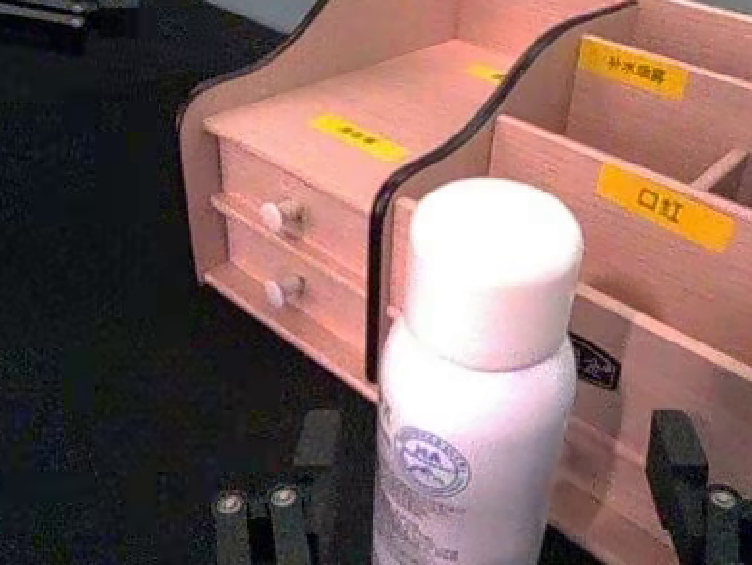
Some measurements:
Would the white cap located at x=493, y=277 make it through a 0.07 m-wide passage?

yep

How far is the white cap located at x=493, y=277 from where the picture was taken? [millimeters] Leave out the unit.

140

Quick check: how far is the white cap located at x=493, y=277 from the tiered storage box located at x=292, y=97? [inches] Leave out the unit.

9.1

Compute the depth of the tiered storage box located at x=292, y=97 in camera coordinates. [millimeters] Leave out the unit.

347

